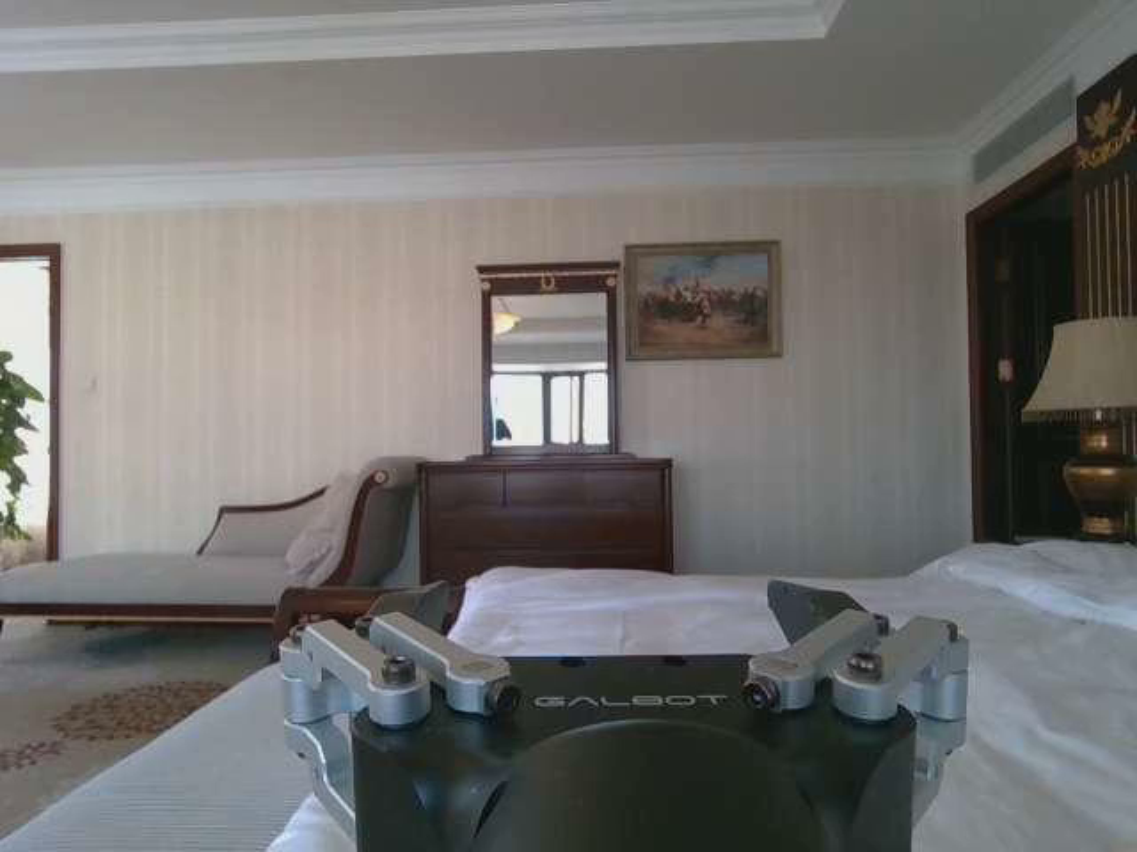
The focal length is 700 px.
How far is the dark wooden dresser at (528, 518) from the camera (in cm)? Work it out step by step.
Real size ≈ 112.4 cm
Opposite edges: (420, 521), (671, 516)
Apparent size = √((671 − 420)² + (521 − 516)²) = 251 px
Distance from the camera = focal length × real size / apparent size = 700 × 112.4 / 251 = 313.5 cm
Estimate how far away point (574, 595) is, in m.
1.385
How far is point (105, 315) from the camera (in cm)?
372.8
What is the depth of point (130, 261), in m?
3.730
